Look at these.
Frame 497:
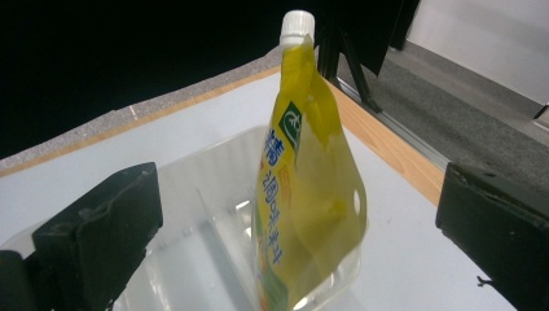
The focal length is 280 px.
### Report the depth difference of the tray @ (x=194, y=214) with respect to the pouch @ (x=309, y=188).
147 millimeters

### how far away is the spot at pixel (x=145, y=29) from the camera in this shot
1035 millimeters

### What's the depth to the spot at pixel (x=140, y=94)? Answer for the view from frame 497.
1200 millimeters

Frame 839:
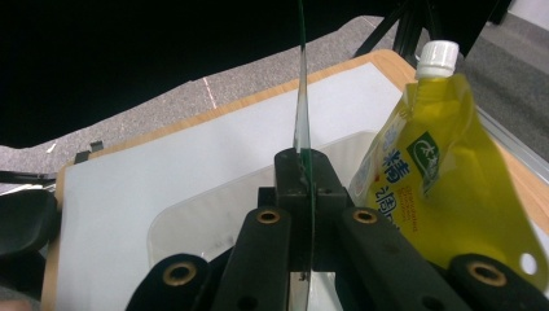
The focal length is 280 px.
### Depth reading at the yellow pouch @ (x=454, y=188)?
134 millimeters

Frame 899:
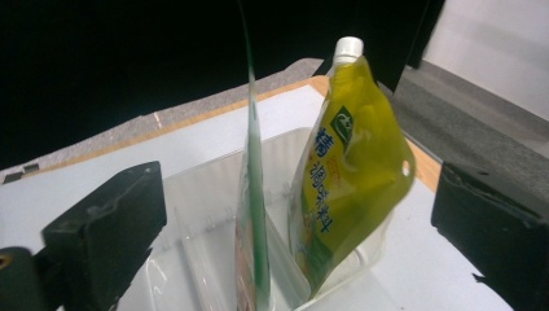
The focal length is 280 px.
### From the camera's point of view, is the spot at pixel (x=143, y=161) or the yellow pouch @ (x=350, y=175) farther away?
the spot at pixel (x=143, y=161)

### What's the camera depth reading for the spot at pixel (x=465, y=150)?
1250 millimeters

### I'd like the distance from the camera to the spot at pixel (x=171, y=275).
290 millimeters

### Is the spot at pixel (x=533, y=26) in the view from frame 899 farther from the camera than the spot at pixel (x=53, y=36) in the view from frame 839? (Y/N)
Y

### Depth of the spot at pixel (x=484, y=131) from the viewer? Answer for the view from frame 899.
1328 millimeters

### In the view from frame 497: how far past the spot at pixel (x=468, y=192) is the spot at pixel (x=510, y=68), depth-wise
1175 millimeters

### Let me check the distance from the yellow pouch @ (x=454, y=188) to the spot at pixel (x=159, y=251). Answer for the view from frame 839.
220 millimeters

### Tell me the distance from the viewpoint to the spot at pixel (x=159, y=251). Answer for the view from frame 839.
237 millimeters

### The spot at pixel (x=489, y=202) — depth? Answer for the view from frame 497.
68 millimeters

